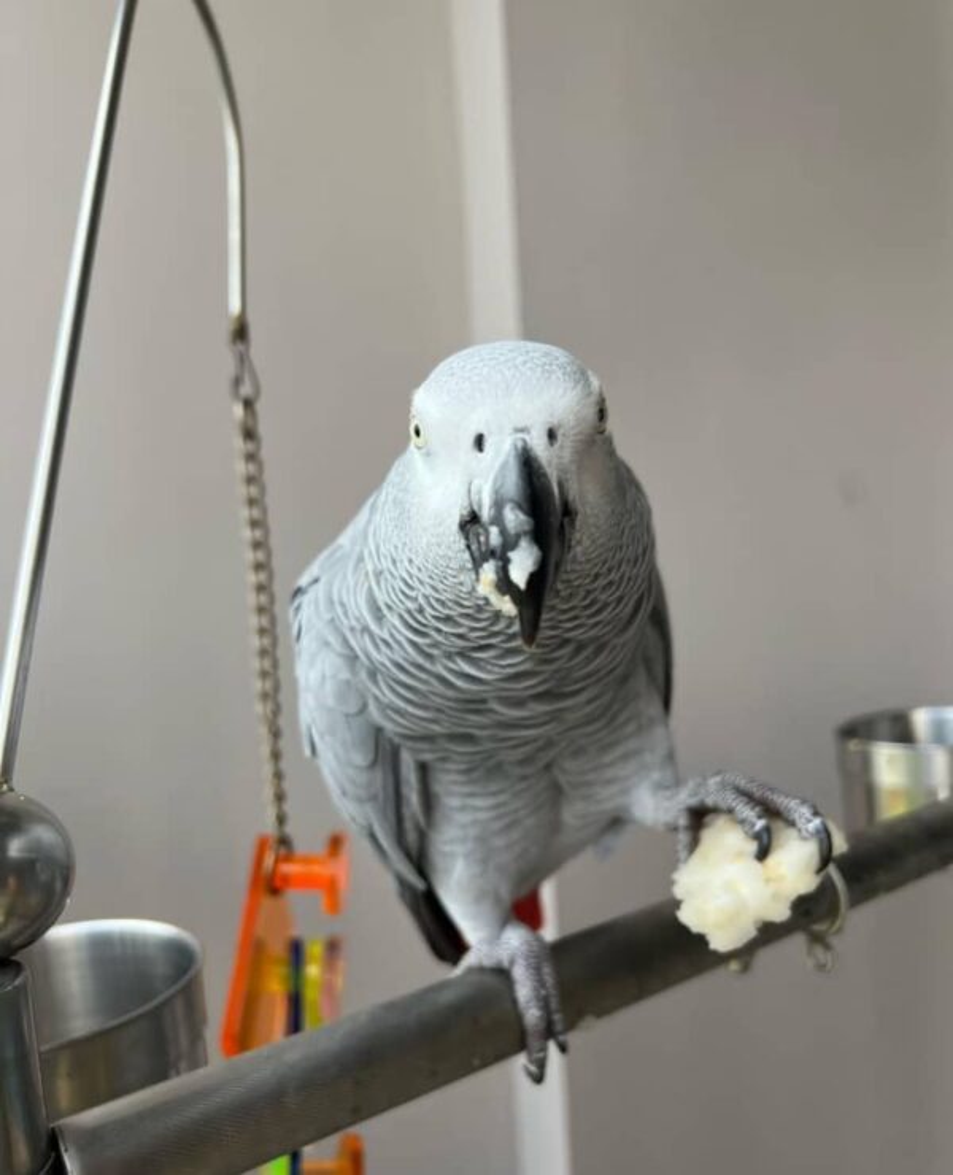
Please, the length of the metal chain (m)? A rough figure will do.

Somewhere around 0.17 metres.

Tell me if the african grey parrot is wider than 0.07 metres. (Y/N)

Y

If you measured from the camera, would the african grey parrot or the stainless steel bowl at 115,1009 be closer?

Looks like the african grey parrot.

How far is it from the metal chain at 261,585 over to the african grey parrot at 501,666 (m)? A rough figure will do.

The distance is about 0.12 metres.

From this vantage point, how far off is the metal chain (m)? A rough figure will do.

Somewhere near 0.57 metres.

